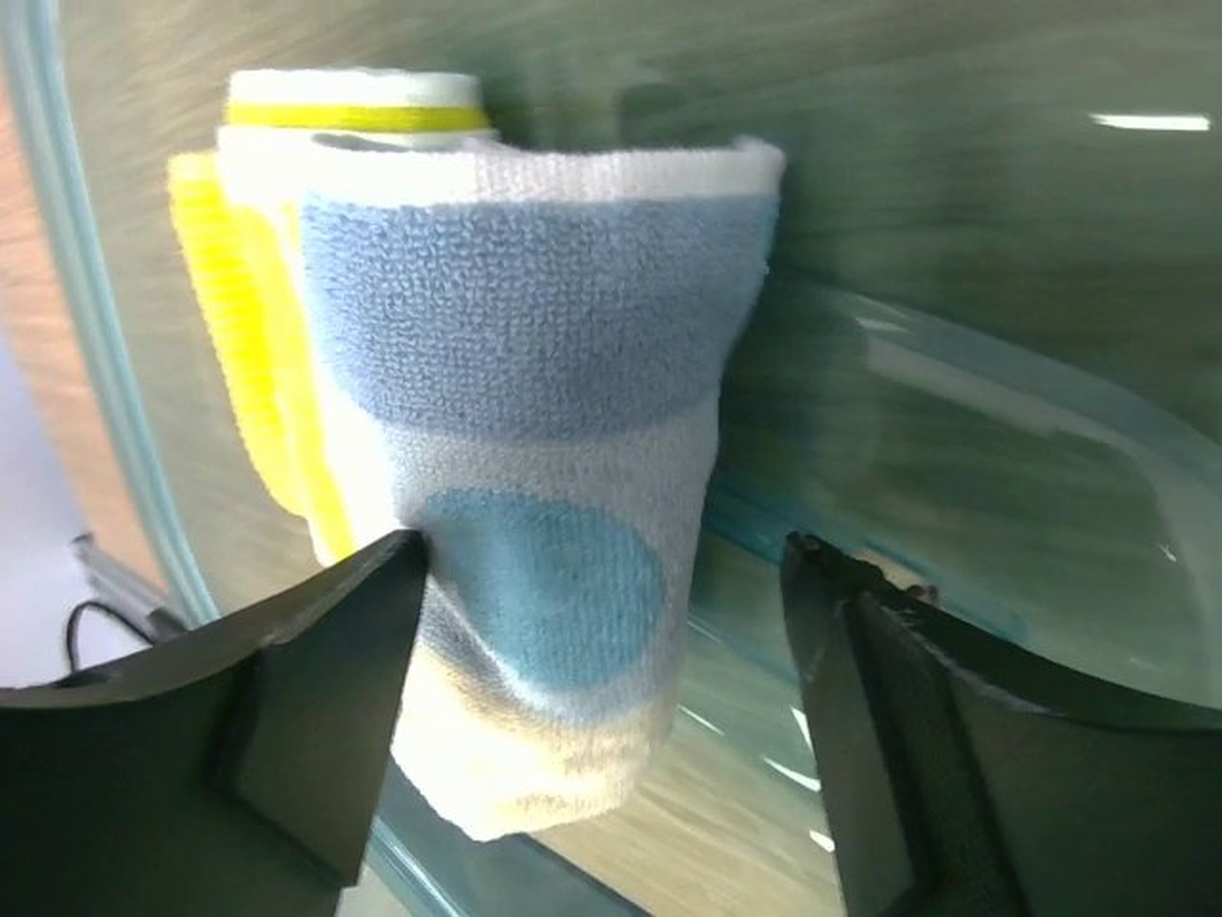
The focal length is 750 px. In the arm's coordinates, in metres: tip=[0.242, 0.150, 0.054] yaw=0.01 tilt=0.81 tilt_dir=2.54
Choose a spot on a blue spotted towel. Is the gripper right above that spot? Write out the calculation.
Blue spotted towel: at (527, 316)
Going straight down, the gripper lands at: (599, 548)
Gap right in the image ~ 0.008 m (measured in the arm's xy plane; from this camera angle, the point appears left of the landing spot)
Gap up in the image ~ 0.053 m
Image right, in the arm's axes = (cos(yaw), sin(yaw)) = (cos(0.01), sin(0.01)) = (1.000, 0.010)
Image up, in the arm's axes = (-sin(yaw), cos(yaw)) = (-0.010, 1.000)
Move = gap right * image right + gap up * image up = 0.008 * (1.000, 0.010) + 0.053 * (-0.010, 1.000) = (0.007, 0.053) m
Goal = tip + move = (0.242, 0.150) + (0.007, 0.053) = (0.249, 0.203) m
Length of the move = sqrt(0.007**2 + 0.053**2) = 0.053 m
Lined up (within 0.02 m)? 0.053 >= 0.02, so no
